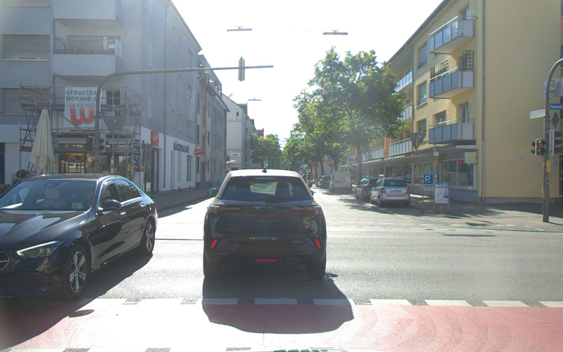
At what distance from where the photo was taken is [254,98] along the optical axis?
48586mm

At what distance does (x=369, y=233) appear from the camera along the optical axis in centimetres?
1232

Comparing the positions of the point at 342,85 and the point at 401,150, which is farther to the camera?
the point at 401,150

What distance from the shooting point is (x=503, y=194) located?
2620cm

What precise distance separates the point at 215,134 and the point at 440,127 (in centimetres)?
3208

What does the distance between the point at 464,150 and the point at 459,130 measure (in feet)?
7.69

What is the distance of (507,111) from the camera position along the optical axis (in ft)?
86.0

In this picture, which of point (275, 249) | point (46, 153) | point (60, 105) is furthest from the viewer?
point (60, 105)

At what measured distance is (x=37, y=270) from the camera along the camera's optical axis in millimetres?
5443

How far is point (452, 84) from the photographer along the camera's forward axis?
2730 cm

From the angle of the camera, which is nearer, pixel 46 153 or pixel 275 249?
pixel 275 249

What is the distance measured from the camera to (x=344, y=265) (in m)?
7.71

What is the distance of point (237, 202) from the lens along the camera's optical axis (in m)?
6.36

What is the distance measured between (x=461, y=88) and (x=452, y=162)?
6.01m

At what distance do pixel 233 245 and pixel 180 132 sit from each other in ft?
99.9

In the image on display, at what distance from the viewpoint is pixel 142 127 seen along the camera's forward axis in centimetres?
2604

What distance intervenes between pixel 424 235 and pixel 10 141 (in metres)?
23.4

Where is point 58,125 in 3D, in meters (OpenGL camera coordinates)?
(-11.77, 2.37, -24.51)

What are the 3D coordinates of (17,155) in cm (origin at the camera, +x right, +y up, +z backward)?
(-1478, 91, -2608)

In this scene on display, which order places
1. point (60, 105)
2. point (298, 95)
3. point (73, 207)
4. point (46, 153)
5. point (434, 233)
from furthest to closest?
point (298, 95)
point (60, 105)
point (46, 153)
point (434, 233)
point (73, 207)

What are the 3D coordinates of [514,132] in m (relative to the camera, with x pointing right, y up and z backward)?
(12.65, 2.15, -26.21)

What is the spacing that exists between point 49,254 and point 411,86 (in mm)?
39889

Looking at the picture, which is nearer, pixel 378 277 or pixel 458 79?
pixel 378 277
